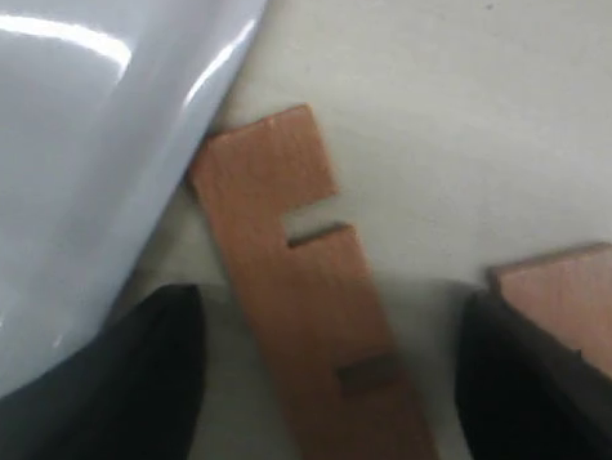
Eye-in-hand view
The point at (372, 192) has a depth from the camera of 12.3 cm.
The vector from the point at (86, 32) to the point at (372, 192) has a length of 6.1 cm.
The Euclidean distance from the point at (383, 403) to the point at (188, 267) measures 4.6 cm.
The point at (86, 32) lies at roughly 11.7 cm from the camera.
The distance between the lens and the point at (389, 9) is 11.9 cm.
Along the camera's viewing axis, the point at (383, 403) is 12.3 cm out.
